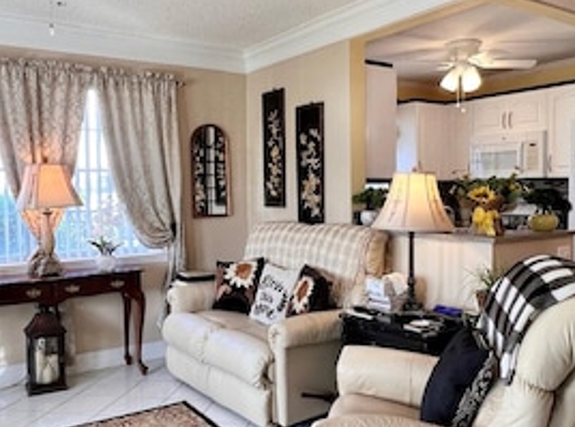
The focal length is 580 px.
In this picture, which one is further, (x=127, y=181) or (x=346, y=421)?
(x=127, y=181)

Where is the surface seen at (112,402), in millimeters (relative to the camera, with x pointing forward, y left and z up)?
(3598, 1109, -1195)

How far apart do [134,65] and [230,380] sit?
8.34ft

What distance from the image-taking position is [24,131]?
3.96 meters

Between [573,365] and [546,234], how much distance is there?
1.72 metres

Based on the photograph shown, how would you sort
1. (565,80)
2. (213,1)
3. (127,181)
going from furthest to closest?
(565,80) → (127,181) → (213,1)

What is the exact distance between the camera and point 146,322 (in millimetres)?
4517

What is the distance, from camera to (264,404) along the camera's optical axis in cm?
306

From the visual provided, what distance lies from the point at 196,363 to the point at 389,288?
1332 mm

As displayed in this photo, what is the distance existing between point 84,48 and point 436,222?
285 centimetres

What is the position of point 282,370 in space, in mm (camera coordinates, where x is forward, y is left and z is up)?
(3002, 33, -820)

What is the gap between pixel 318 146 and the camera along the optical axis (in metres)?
4.24

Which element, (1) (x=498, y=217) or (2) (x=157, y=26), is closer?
(1) (x=498, y=217)

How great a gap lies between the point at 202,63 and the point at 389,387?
324 centimetres

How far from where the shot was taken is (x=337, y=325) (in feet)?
10.4

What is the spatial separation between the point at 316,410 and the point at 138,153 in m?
2.37

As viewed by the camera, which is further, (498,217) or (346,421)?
(498,217)

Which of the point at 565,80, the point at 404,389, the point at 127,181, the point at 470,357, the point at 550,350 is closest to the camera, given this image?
the point at 550,350

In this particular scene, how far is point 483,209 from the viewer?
3.09m

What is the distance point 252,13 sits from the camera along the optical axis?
388cm

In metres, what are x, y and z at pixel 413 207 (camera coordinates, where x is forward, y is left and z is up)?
(2.93, -0.63, 0.03)

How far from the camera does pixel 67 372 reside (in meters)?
4.09

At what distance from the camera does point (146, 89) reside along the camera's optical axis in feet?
14.4
